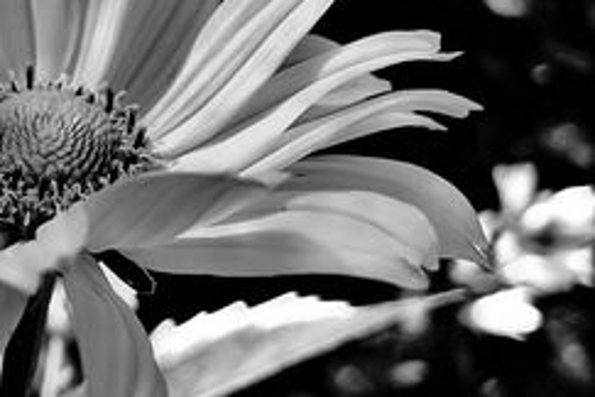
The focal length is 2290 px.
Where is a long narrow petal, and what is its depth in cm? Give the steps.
Pixel: (287, 248)
Edge pixels: (121, 251), (417, 256)
Size in pixels = √((417 − 121)² + (256 − 251)²) = 296 px
Physical size ≈ 2.1 cm
Depth = focal length × physical size ÷ size in pixels = 2290 × 2.1 ÷ 296 = 16.2 cm
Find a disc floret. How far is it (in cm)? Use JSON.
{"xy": [37, 148], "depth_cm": 21.0}
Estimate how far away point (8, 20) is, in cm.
21.0
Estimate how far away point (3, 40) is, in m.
0.21
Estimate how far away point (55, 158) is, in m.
0.21
